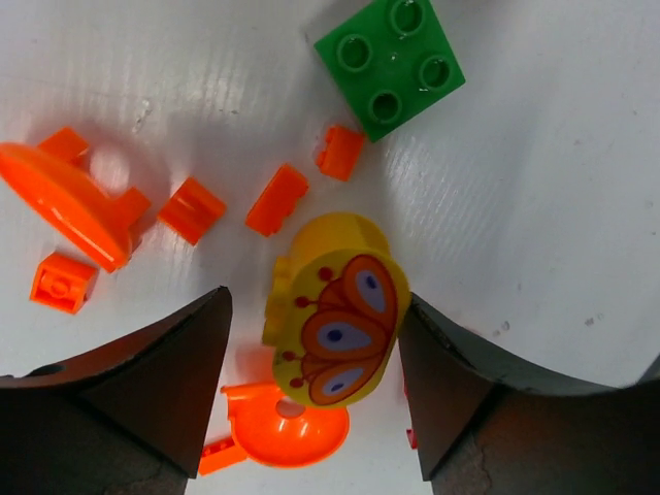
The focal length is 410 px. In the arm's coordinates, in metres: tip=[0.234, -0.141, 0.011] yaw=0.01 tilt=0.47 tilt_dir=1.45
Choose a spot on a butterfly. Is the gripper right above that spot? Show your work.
Butterfly: pixel (347, 335)
Going straight down, the gripper lands at: (312, 297)
Offset right in the image ≈ 0.011 m
Offset up in the image ≈ 0.001 m
Image right, in the arm's axes = (cos(yaw), sin(yaw)) = (cos(0.01), sin(0.01)) = (1.000, 0.010)
Image up, in the arm's axes = (-sin(yaw), cos(yaw)) = (-0.010, 1.000)
Move = offset right × image right + offset up × image up = 0.011 × (1.000, 0.010) + 0.001 × (-0.010, 1.000) = (0.011, 0.001) m
New position = tip + move = (0.234, -0.141) + (0.011, 0.001) = (0.245, -0.140) m
Distance to move = √(0.011² + 0.001²) = 0.011 m
Lined up (within 0.02 m)? 0.011 < 0.02, so yes
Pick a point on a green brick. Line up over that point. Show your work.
Green brick: pixel (390, 61)
Going straight down, the gripper lands at: (312, 297)
Offset right in the image ≈ 0.022 m
Offset up in the image ≈ 0.080 m
Image right, in the arm's axes = (cos(yaw), sin(yaw)) = (cos(0.01), sin(0.01)) = (1.000, 0.010)
Image up, in the arm's axes = (-sin(yaw), cos(yaw)) = (-0.010, 1.000)
Move = offset right × image right + offset up × image up = 0.022 × (1.000, 0.010) + 0.080 × (-0.010, 1.000) = (0.021, 0.080) m
New position = tip + move = (0.234, -0.141) + (0.021, 0.080) = (0.255, -0.061) m
Distance to move = √(0.021² + 0.080²) = 0.083 m
Lined up before moving (within 0.02 m)? 0.083 ≥ 0.02, so no
